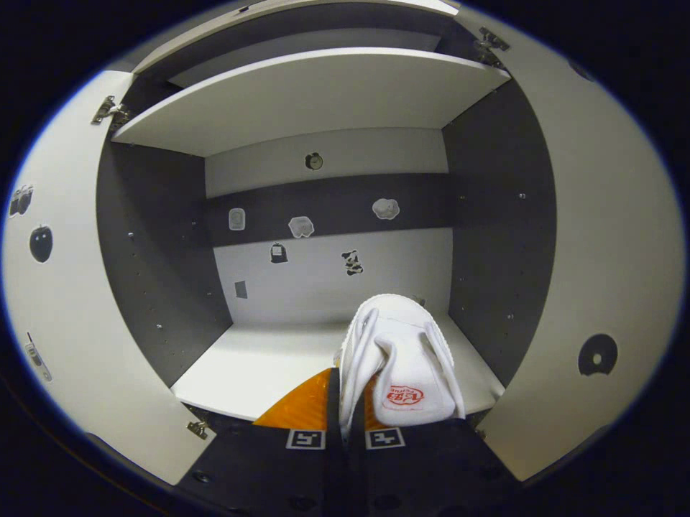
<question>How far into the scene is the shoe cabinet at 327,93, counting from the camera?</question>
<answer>The depth is 231 millimetres.</answer>
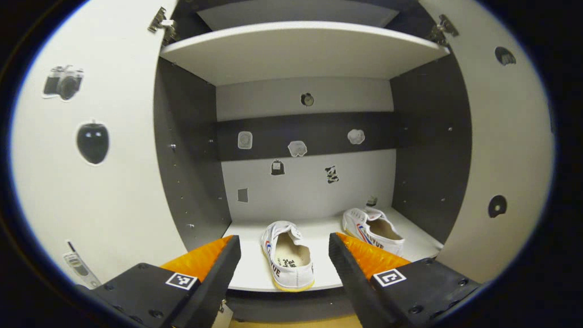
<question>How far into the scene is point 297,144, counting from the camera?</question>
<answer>The depth is 462 millimetres.</answer>
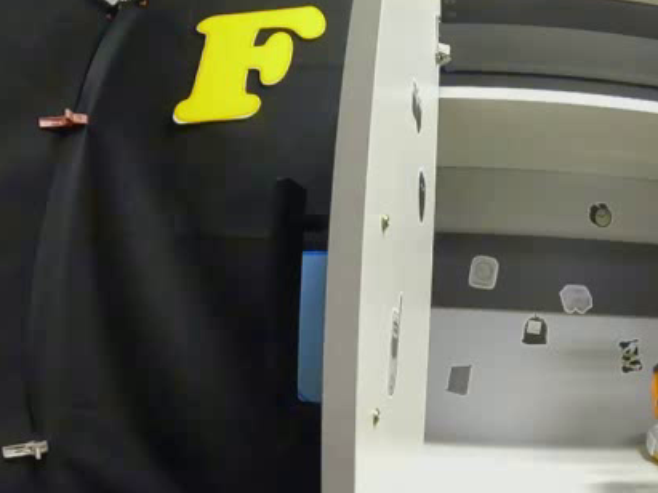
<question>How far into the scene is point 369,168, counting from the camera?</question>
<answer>The depth is 216 millimetres.</answer>
